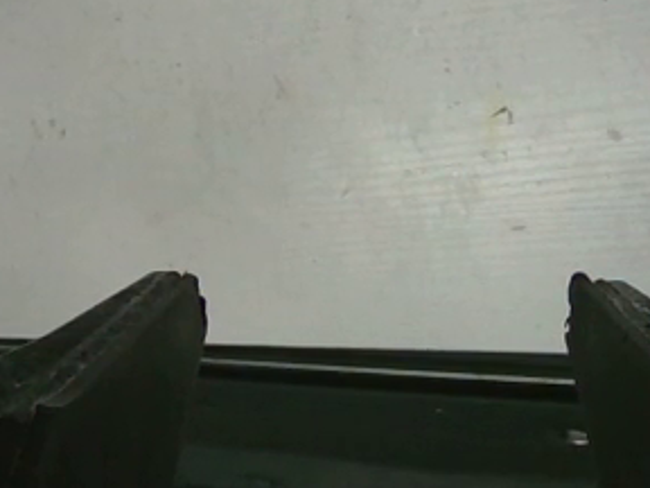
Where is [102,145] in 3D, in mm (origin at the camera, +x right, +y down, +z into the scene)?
(-111, -50, 449)

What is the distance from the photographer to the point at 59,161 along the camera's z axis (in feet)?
1.526

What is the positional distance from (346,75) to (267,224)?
0.084m

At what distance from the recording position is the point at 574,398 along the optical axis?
385mm

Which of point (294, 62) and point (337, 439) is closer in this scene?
point (294, 62)

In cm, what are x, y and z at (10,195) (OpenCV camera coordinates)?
(-16.8, -2.7, 48.8)

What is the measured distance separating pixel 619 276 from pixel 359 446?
15.6cm

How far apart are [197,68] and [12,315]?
0.197 m

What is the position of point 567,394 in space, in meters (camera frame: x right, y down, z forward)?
(0.104, 0.064, 0.386)

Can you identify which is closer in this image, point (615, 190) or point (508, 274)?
point (615, 190)

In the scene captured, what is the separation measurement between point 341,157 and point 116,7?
13.2 cm

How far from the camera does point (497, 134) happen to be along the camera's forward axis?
358 millimetres

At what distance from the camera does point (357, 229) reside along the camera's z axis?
402mm

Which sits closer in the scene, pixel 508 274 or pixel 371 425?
pixel 508 274

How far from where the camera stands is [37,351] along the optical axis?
0.103 m

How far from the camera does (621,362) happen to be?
0.114 m

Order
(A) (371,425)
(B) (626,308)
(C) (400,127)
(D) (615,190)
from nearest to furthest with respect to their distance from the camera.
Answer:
1. (B) (626,308)
2. (D) (615,190)
3. (C) (400,127)
4. (A) (371,425)

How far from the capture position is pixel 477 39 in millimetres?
348

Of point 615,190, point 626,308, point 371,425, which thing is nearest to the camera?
point 626,308

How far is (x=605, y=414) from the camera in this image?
0.123 meters

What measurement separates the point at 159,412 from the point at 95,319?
0.062ft

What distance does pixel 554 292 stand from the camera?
371mm

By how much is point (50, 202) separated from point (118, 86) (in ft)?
0.267
